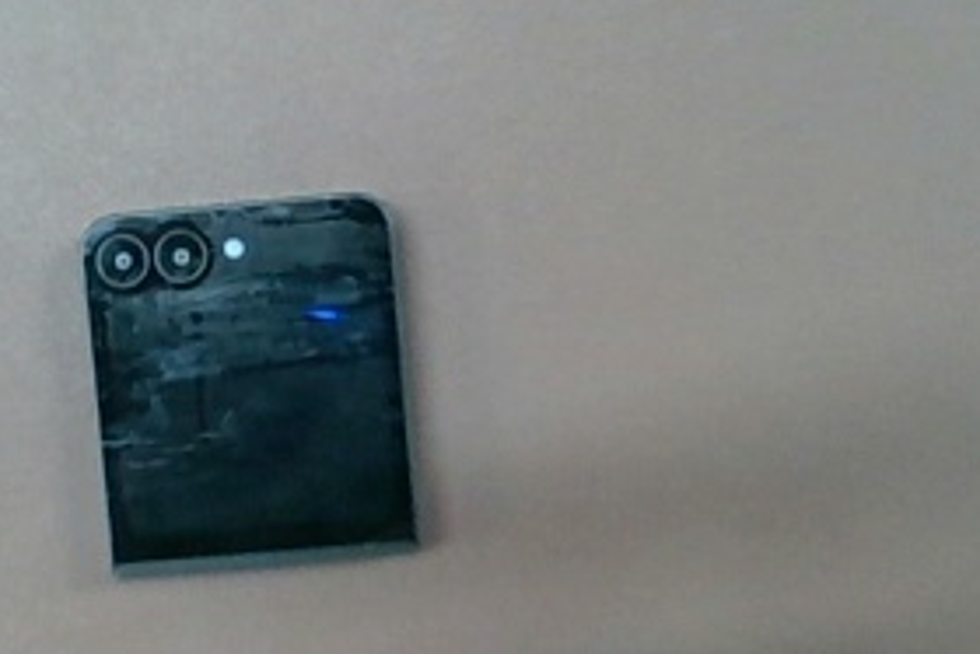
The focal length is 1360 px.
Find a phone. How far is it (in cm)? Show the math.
Location: (243, 316)
Endpoints: (234, 207), (265, 556)
Size in the image = √((265 - 234)² + (556 - 207)²) = 350 px
True size ≈ 8.2 cm
Depth = focal length × true size / size in the image = 1360 × 8.2 / 350 = 31.9 cm
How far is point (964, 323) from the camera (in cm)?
32.0
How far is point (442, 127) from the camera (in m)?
0.32
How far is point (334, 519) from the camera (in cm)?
32.0
